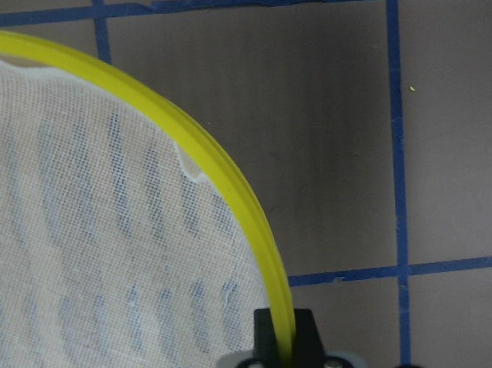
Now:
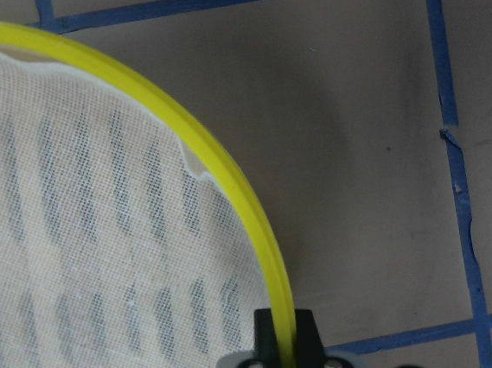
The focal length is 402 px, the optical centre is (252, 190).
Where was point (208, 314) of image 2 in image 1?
moved
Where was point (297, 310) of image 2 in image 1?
on the gripper
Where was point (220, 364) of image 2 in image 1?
moved
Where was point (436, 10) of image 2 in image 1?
[104, 51]
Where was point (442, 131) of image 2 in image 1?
hidden
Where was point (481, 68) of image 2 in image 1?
hidden
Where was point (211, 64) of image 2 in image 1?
out of view
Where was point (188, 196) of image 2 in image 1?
moved
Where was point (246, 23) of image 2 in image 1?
out of view
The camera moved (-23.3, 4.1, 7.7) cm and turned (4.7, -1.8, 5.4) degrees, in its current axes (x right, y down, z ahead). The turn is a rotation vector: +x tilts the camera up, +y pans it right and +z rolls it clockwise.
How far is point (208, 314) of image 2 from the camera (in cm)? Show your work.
Same point in image 1: it moved, so can't triangulate
Depth ~ 16.5 cm
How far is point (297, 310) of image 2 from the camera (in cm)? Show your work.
Same point in image 1: it moves with the camera, so can't triangulate
Depth ~ 15.7 cm
